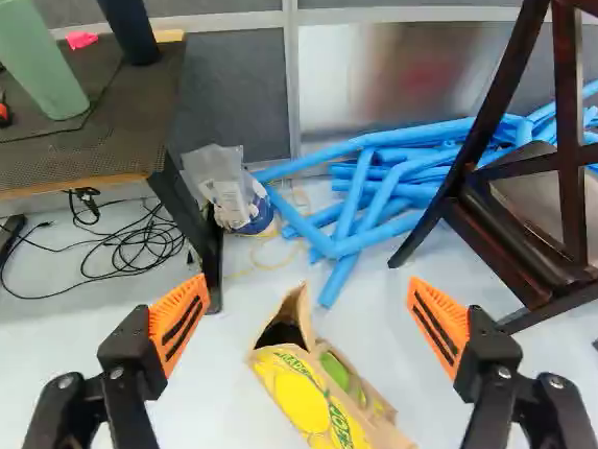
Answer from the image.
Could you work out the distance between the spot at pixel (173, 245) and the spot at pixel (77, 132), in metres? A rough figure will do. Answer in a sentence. The distance of the spot at pixel (173, 245) from the spot at pixel (77, 132) is about 0.68 metres.
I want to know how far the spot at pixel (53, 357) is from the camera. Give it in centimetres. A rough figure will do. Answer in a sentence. Seen from the camera, the spot at pixel (53, 357) lies at a depth of 77 centimetres.
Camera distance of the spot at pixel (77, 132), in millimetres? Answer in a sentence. Seen from the camera, the spot at pixel (77, 132) lies at a depth of 410 millimetres.
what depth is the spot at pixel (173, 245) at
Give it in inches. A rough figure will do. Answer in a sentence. The z-distance from the camera to the spot at pixel (173, 245) is 41 inches.
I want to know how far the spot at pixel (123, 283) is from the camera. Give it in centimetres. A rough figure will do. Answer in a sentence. The range from the camera to the spot at pixel (123, 283) is 93 centimetres.
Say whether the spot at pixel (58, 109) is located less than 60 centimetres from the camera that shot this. yes
